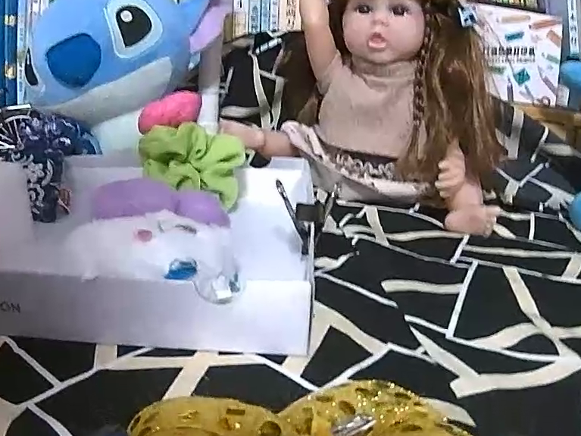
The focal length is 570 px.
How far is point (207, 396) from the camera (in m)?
0.211
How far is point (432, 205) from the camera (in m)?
0.454
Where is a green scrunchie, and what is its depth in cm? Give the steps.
Location: (186, 156)
Endpoints: (141, 137), (235, 175)
Size in the image = sqrt((235 - 141)**2 + (175 - 137)**2) = 101 px
Actual size ~ 7.0 cm
Distance = focal length * actual size / size in the image = 570 * 7.0 / 101 = 39.5 cm
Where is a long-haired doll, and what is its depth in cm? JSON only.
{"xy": [405, 125], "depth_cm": 43.4}
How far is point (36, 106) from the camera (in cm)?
40.8
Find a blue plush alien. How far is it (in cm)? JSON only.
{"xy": [115, 43], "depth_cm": 36.8}
